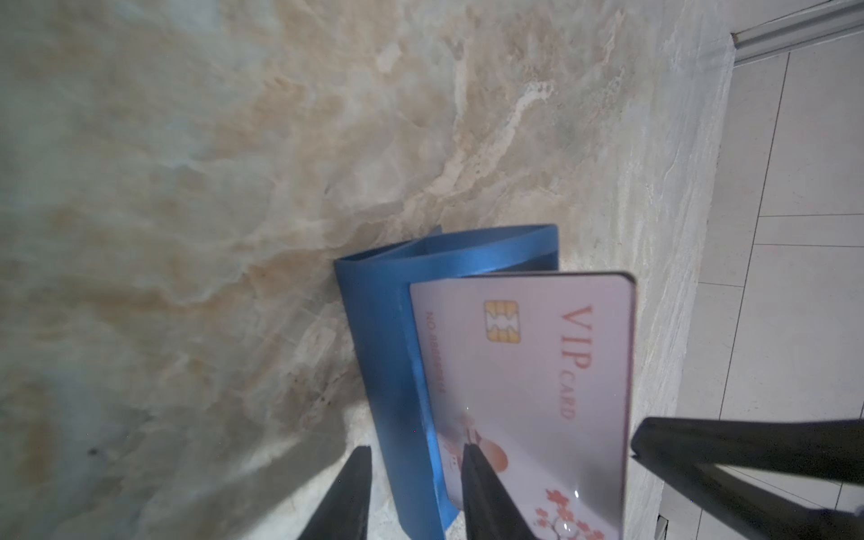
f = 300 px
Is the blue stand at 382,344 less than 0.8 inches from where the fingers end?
No.
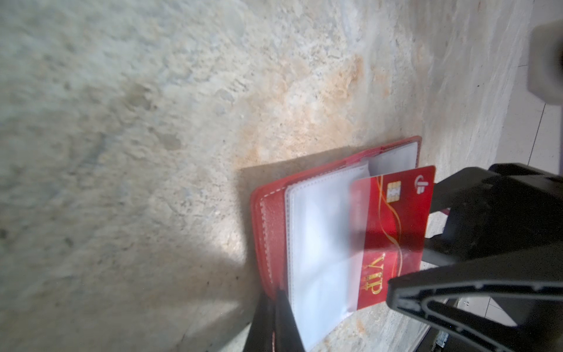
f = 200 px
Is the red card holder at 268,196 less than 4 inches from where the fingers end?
Yes.
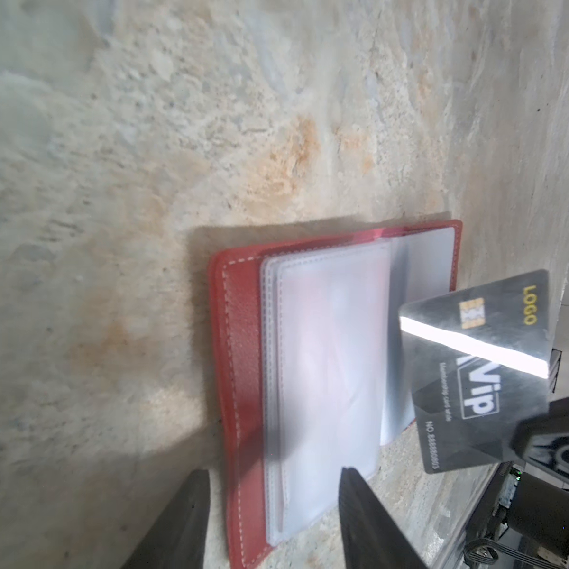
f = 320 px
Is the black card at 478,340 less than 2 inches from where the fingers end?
No.
